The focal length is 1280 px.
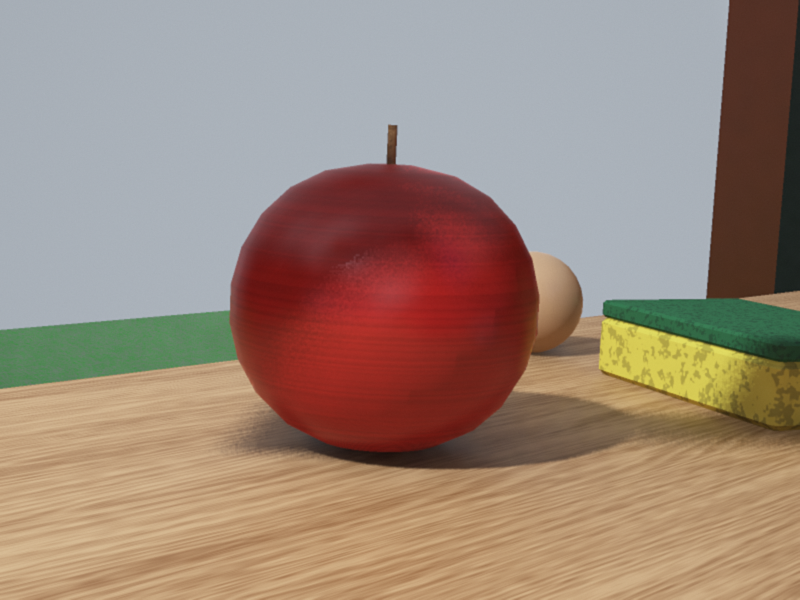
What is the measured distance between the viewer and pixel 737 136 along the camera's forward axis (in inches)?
210.18

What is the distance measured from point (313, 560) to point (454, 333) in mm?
75

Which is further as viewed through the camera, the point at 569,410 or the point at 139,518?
the point at 569,410

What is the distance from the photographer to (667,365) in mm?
428

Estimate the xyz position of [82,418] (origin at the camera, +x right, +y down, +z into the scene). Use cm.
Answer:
(-8.8, 3.3, 35.8)

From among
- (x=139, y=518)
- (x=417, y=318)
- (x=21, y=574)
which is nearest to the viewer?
(x=21, y=574)

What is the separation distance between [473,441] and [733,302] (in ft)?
0.54

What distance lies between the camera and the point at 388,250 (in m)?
0.30

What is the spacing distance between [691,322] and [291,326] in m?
0.17

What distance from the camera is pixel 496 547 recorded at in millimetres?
261

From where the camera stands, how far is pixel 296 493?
293 mm

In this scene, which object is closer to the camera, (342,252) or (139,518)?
(139,518)

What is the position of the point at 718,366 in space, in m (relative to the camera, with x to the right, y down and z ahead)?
(0.100, 0.021, 0.404)

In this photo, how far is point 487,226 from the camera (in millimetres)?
315

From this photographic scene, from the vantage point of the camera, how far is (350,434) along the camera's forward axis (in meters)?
0.32

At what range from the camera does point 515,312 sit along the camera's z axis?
0.31m

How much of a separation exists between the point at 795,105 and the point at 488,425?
2.02 metres
